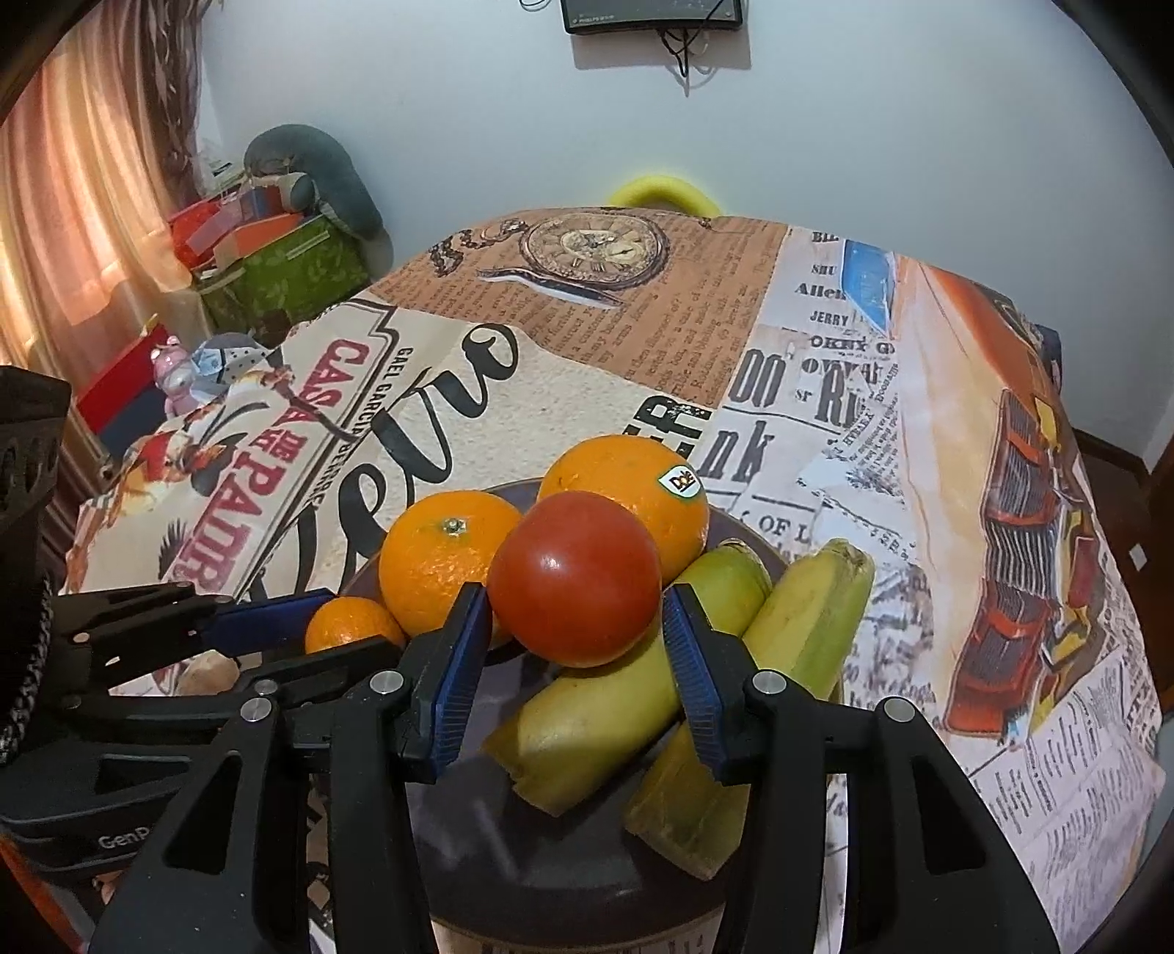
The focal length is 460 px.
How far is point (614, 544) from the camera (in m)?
0.11
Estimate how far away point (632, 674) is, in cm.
12.0
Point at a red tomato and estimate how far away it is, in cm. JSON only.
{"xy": [572, 584], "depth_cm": 10.3}
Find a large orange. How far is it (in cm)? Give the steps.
Pixel: (642, 475)
Endpoints: (569, 450), (704, 541)
Size in the image = √((704 − 569)² + (541 − 450)²) = 163 px
Physical size ≈ 5.9 cm
Depth = focal length × physical size / size in the image = 460 × 5.9 / 163 = 16.7 cm
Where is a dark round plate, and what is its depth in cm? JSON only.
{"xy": [519, 875], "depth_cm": 10.0}
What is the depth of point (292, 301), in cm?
106.5
